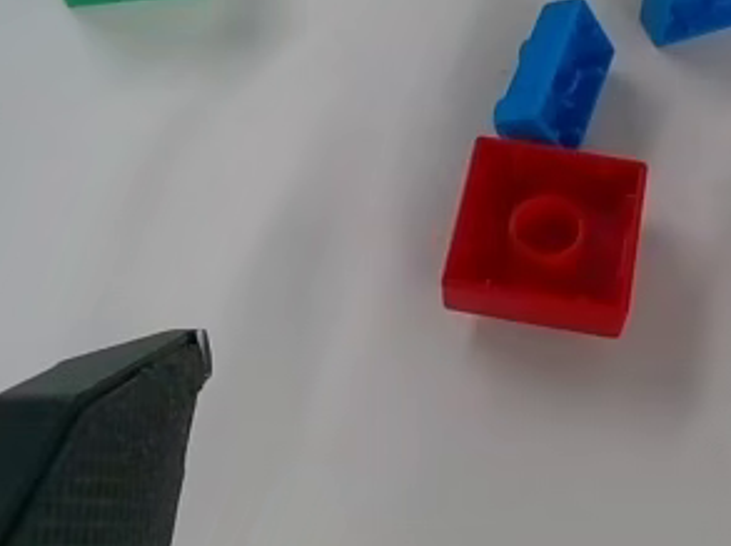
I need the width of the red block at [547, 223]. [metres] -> 0.031 meters
